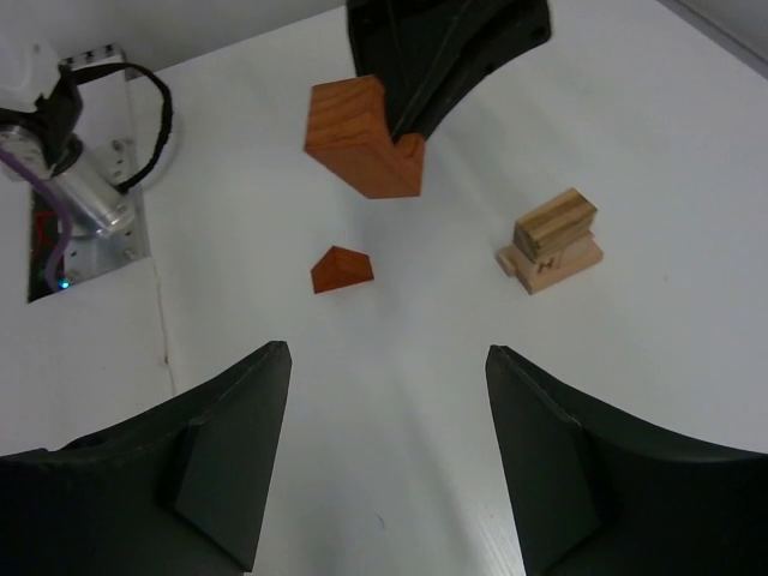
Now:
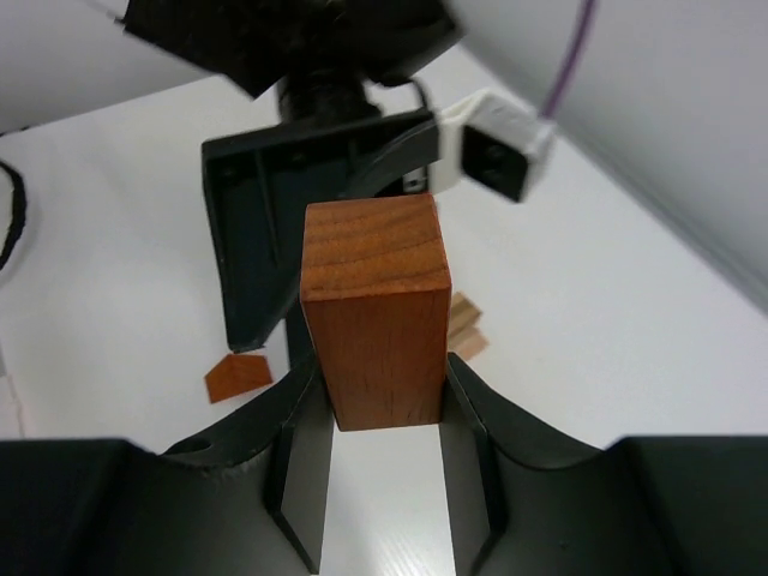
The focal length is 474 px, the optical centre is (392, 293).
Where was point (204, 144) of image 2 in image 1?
moved
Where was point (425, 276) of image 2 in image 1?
moved
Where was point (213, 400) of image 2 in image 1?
[316, 290]
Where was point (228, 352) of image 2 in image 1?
[333, 243]
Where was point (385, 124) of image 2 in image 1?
moved
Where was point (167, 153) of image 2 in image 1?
[293, 76]
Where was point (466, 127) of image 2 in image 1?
out of view
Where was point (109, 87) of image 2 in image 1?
[249, 27]
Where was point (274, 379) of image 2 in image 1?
[374, 276]
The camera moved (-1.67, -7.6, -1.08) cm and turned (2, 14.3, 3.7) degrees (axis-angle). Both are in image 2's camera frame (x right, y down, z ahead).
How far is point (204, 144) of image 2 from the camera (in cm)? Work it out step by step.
Match in image 1: it moved, so can't triangulate
Depth by eye ≈ 19.1 cm
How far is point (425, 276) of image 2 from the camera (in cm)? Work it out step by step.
Match in image 1: it moved, so can't triangulate
Depth by eye ≈ 9.1 cm
